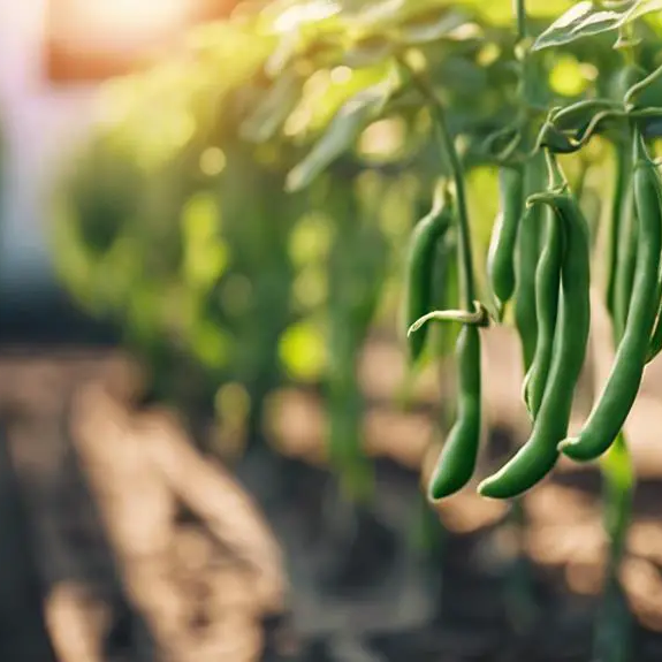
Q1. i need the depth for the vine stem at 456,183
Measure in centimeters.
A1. 68.0 cm

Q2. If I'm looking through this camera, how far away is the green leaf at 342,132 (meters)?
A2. 0.713 m

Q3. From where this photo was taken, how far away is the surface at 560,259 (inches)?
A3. 23.4 in

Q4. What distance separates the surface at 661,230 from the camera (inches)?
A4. 22.7 in

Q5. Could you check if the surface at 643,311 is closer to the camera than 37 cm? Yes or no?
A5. No

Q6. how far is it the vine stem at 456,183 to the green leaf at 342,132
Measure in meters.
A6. 0.061 m

